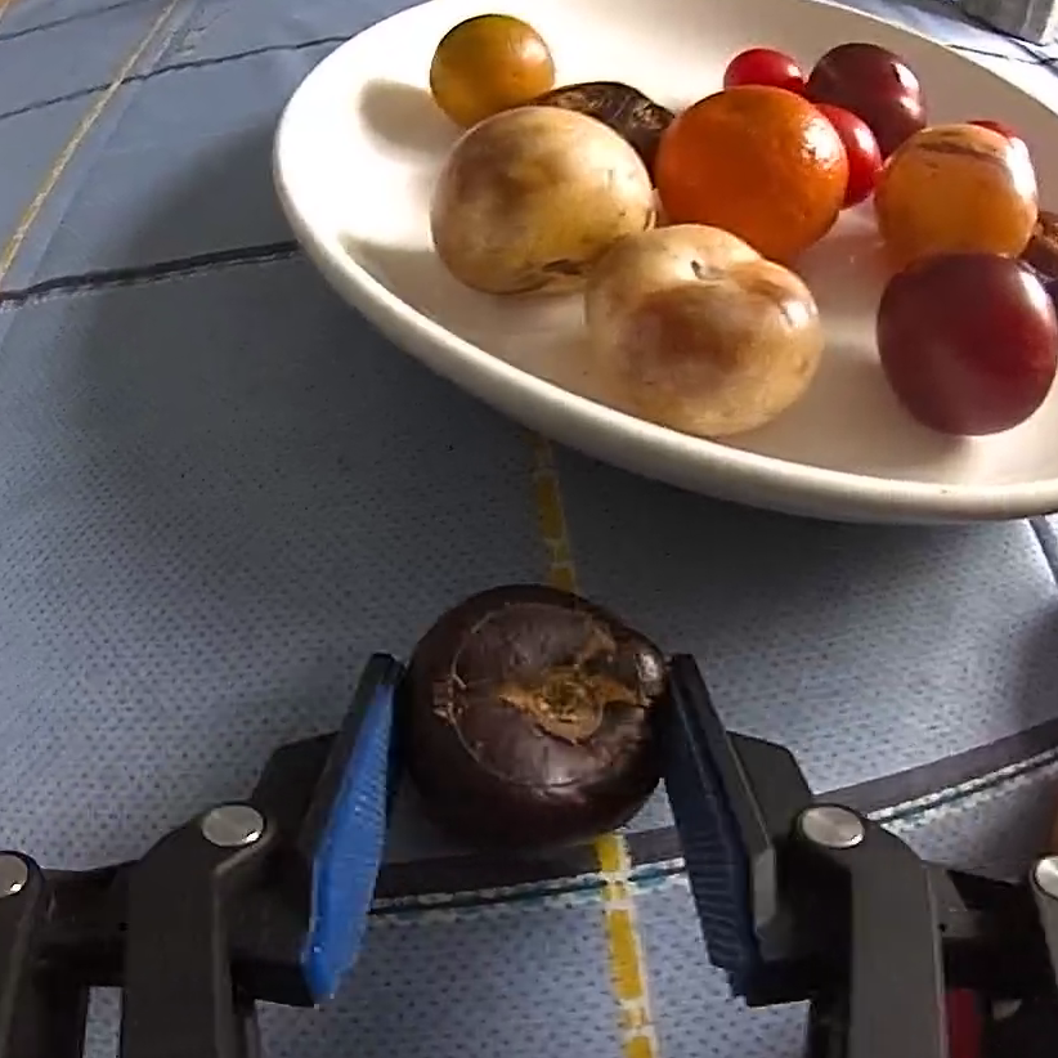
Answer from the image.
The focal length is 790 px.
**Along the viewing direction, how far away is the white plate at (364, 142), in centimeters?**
19.9 centimeters

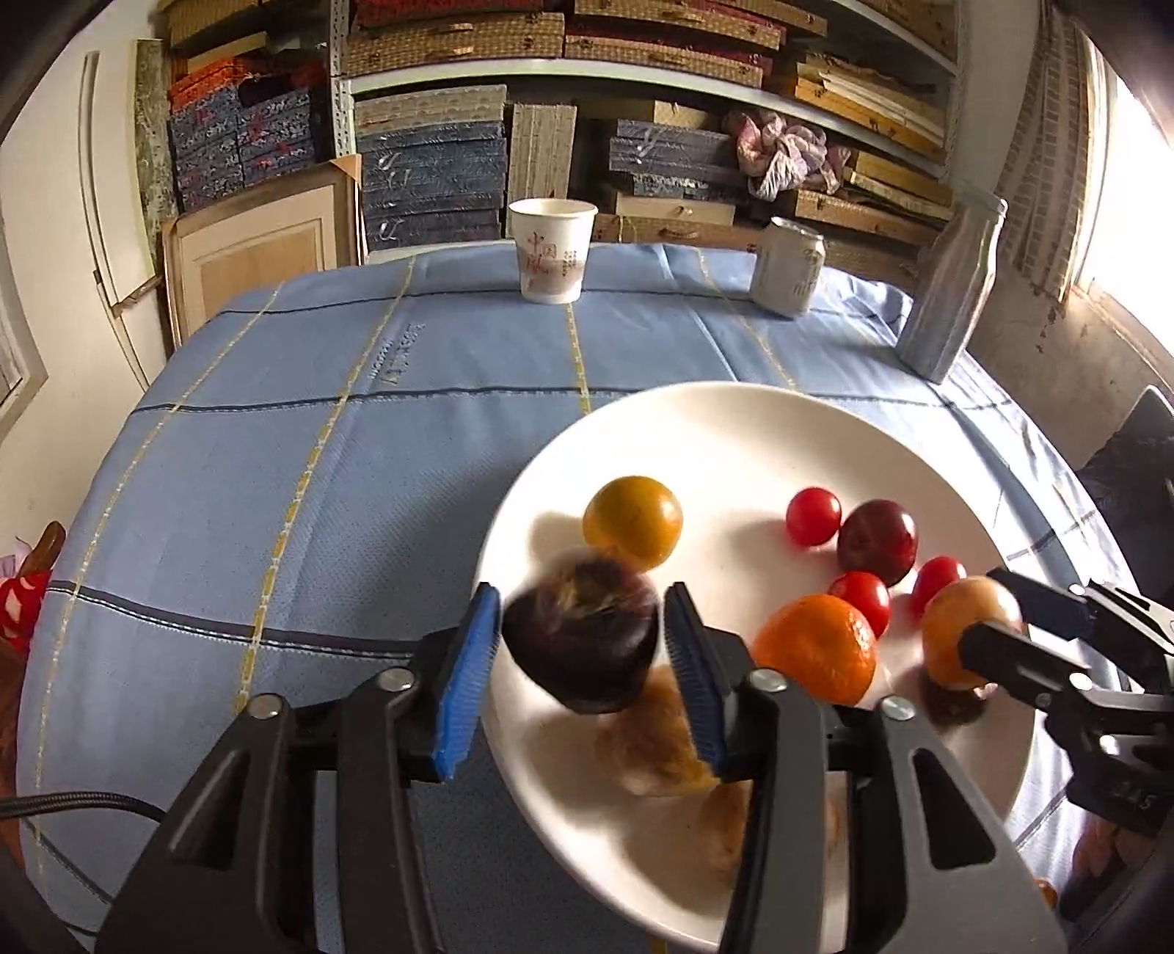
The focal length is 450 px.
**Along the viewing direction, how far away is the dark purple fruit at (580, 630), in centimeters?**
10.4 centimeters

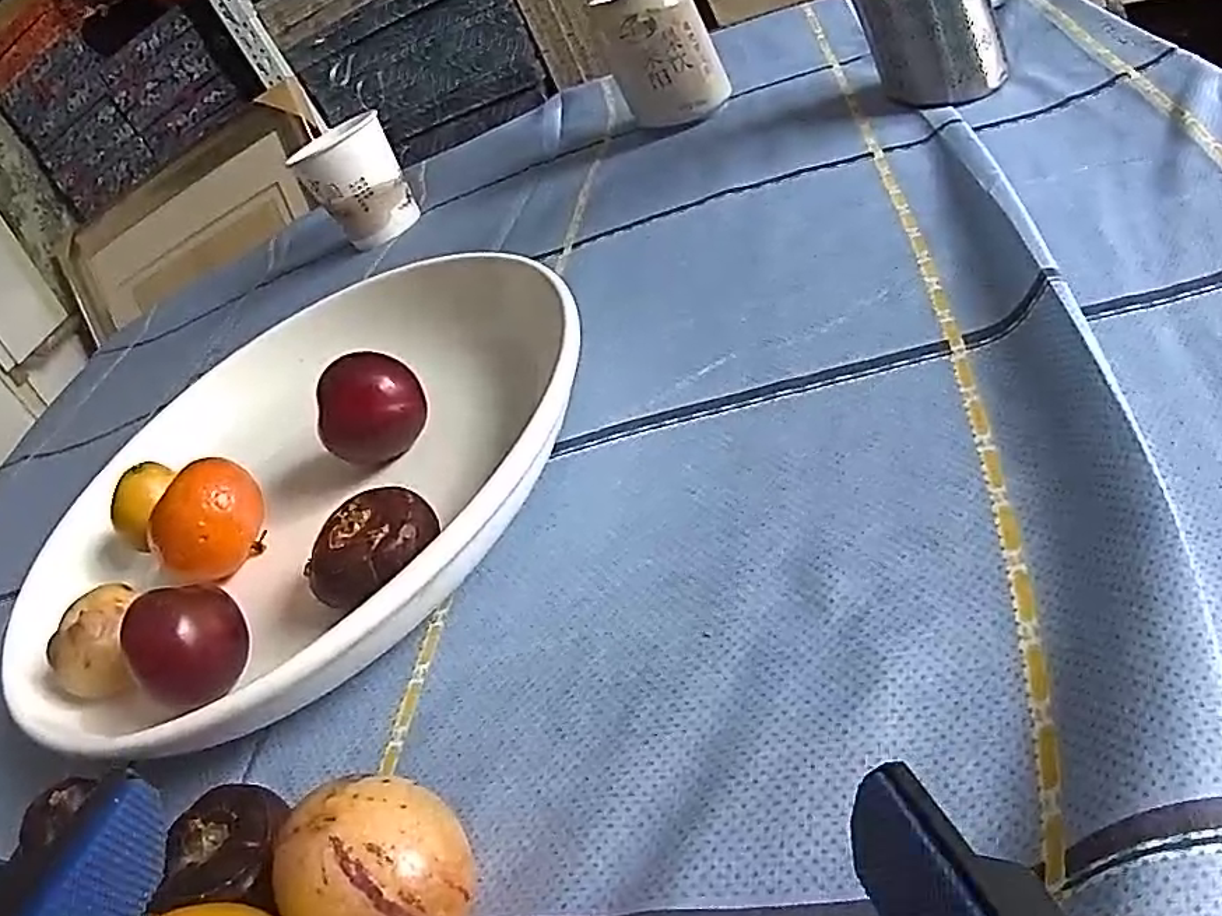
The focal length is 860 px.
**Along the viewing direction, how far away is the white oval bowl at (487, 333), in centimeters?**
33.7 centimeters

